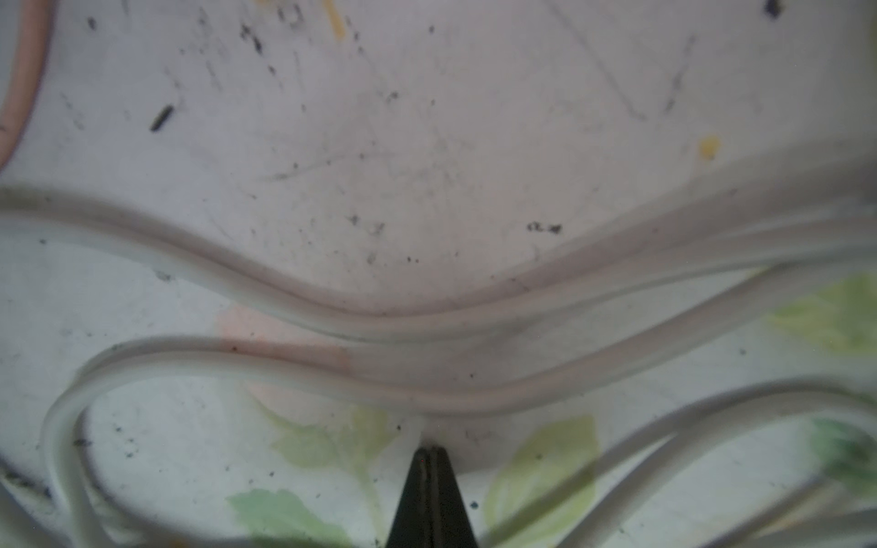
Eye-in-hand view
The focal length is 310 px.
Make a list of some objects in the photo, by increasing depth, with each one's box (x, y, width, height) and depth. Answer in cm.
- white cable: [0, 209, 877, 133], 7.5 cm
- white cable: [557, 391, 320, 157], 9.2 cm

